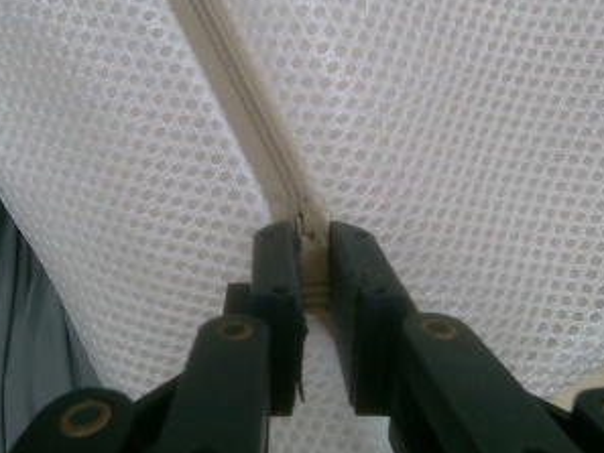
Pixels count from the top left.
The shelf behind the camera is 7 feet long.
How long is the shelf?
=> The shelf is 7 feet long.
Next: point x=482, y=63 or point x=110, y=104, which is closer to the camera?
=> point x=110, y=104
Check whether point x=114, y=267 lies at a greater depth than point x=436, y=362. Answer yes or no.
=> yes
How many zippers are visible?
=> Just one
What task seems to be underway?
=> The gripper seems to be working a zipper on a white mesh bag.
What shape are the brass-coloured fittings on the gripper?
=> They are round, like small rings.
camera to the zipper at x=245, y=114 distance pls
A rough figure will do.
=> approximately 0.10m
